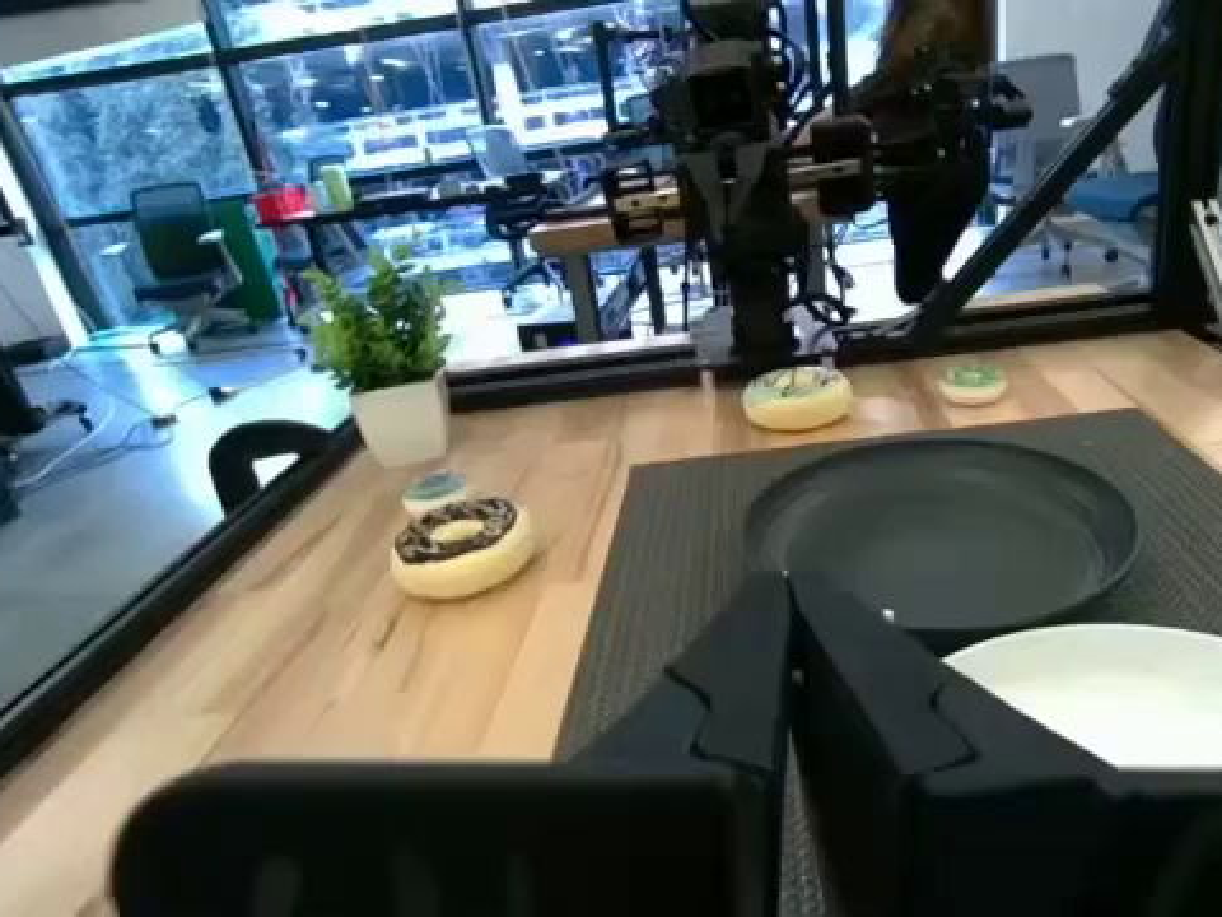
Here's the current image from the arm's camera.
Q1. If someone slid the white donut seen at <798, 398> over to the white plate seen at <1172, 699>, would it travel up or down in the frame? Format: JSON
A1. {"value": "down"}

Q2. In the wrist camera image, does the white donut need to be moved right or left to be at the white plate seen at <1172, 699>? Format: JSON
A2. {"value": "right"}

Q3. I'm curious, is the white donut narrower than 0.1 m? Format: JSON
A3. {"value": true}

